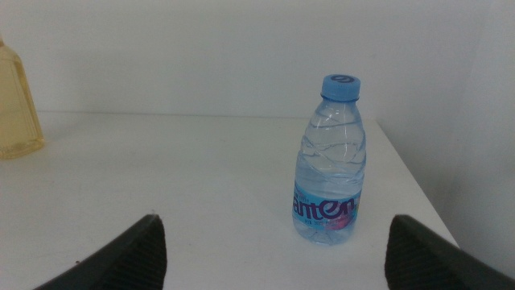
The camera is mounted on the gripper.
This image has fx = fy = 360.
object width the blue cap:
3.0 centimeters.
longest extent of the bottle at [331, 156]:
16.8 centimeters.
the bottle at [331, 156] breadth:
6.2 centimeters.
